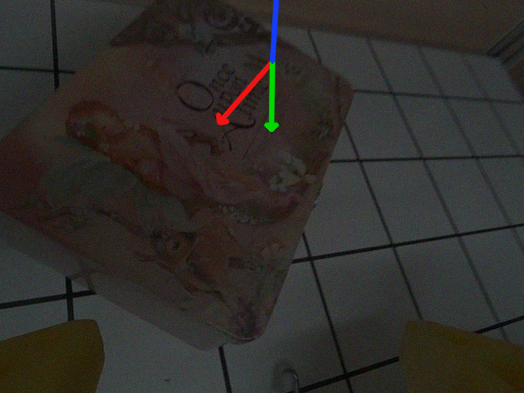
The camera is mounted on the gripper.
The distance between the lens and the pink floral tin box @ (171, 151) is 0.238 m.
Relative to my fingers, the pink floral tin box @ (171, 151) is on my left.
